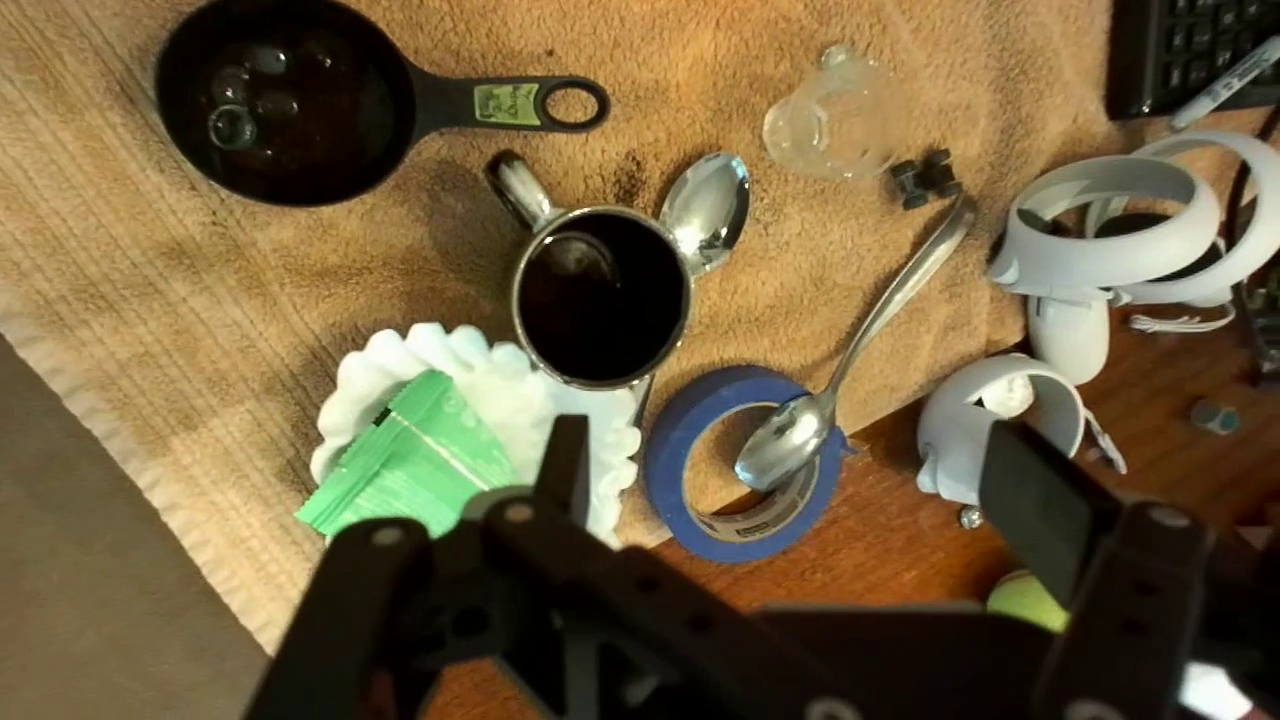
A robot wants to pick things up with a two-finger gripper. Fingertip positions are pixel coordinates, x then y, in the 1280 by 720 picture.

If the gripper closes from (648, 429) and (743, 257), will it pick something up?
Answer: No

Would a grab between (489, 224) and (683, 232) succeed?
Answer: Yes

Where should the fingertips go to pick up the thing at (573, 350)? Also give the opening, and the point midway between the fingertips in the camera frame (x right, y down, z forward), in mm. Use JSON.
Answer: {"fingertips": [[479, 275], [690, 252]], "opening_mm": 90, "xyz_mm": [-24, -42, 310]}

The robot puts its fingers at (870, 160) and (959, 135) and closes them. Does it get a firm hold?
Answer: No

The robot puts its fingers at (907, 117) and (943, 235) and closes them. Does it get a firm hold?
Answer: No

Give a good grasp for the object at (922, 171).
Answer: [[868, 195], [969, 158]]

